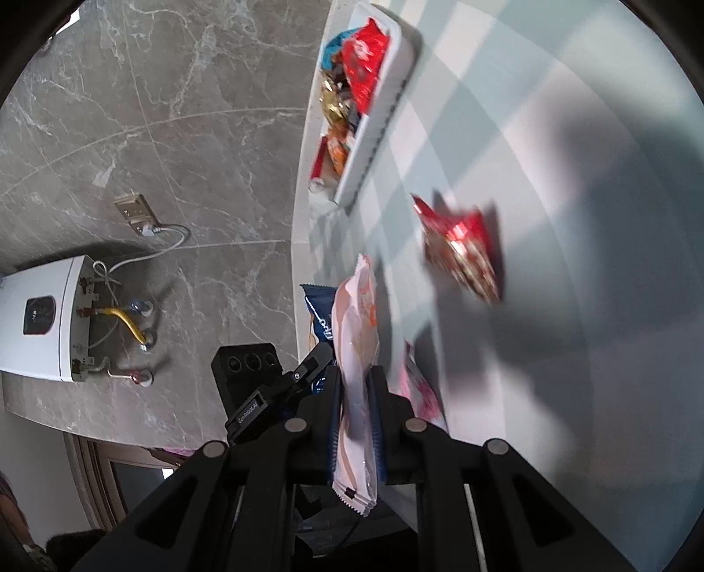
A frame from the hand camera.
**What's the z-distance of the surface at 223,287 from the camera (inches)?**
Maybe 28.6in.

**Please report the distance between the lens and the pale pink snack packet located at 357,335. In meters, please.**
Its depth is about 0.119m.

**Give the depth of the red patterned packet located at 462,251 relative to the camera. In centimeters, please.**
Looks like 12.0cm.

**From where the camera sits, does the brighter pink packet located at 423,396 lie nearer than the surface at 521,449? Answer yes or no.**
No.

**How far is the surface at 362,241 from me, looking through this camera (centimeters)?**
Maybe 32.9cm.

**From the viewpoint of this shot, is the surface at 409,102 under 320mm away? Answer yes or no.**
Yes.

